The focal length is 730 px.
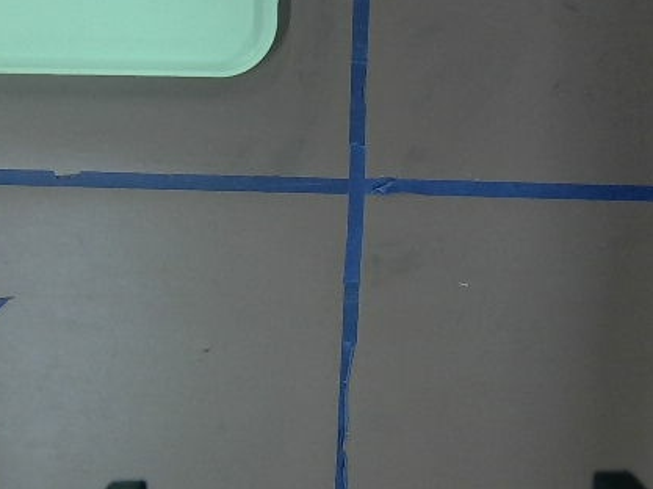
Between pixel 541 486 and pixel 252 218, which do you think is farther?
pixel 541 486

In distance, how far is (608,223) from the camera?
1.553 feet

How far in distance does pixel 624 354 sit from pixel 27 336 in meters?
0.391

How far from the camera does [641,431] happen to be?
0.497 meters

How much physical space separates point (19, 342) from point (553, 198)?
356 mm

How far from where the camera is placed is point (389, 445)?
48.9cm

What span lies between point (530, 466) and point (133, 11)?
0.391 meters

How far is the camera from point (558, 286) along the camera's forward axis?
47.8 cm

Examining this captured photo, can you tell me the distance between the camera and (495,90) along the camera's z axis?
1.499ft

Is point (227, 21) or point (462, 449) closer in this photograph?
point (227, 21)

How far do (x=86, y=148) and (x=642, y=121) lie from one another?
351mm

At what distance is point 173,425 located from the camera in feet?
1.576

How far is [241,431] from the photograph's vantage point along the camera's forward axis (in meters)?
0.483

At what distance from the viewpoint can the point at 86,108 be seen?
17.58 inches

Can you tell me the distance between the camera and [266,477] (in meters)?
0.489

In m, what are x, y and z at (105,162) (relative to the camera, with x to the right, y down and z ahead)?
(-0.138, -0.052, 0.452)

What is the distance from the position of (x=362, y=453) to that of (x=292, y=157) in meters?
0.202

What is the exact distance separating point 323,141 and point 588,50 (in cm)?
17.5

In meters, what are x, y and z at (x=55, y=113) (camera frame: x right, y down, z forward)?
(-0.168, -0.081, 0.446)

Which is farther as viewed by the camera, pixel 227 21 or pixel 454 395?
pixel 454 395

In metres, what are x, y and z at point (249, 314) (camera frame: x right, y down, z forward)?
(-0.050, 0.045, 0.471)
